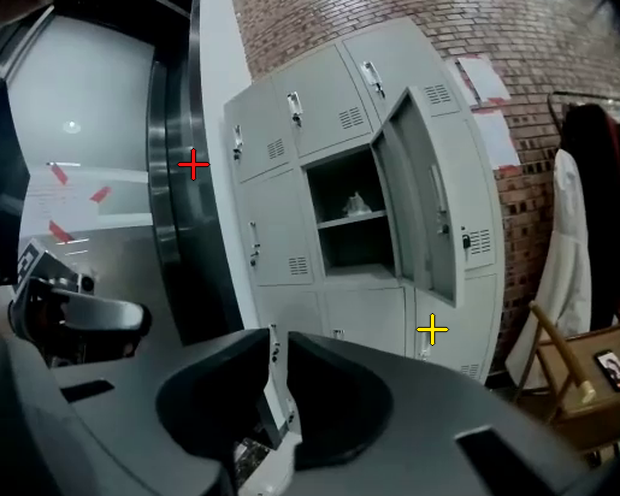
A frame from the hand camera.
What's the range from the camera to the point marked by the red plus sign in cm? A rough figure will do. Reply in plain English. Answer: Close to 58 cm.
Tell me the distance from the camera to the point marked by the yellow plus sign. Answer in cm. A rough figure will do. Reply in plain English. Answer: Maybe 52 cm.
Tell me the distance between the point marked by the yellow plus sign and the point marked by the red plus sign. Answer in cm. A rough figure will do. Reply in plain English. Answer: Estimated: 103 cm.
